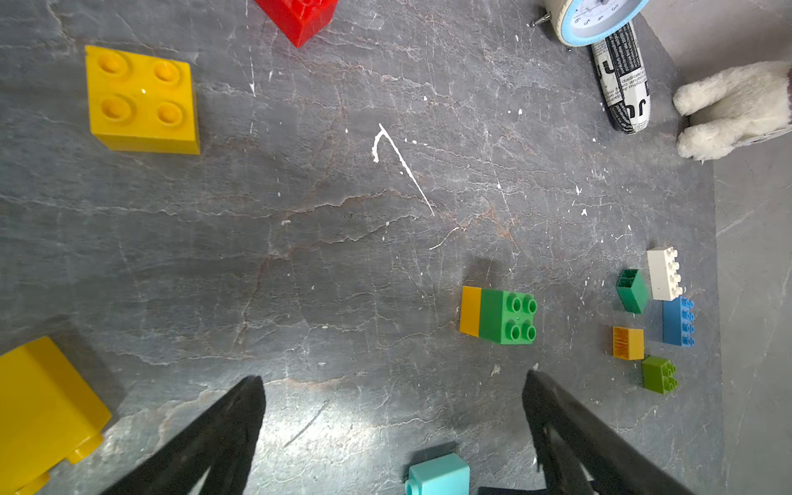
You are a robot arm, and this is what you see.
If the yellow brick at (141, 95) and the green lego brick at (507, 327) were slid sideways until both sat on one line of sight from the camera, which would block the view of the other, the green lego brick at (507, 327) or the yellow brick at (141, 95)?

the yellow brick

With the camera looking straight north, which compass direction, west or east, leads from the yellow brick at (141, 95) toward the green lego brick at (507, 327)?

east

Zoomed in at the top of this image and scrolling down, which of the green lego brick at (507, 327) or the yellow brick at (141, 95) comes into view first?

the yellow brick

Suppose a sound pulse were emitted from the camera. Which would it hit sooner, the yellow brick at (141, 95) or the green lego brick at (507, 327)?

the yellow brick

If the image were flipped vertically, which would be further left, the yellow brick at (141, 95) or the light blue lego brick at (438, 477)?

the yellow brick

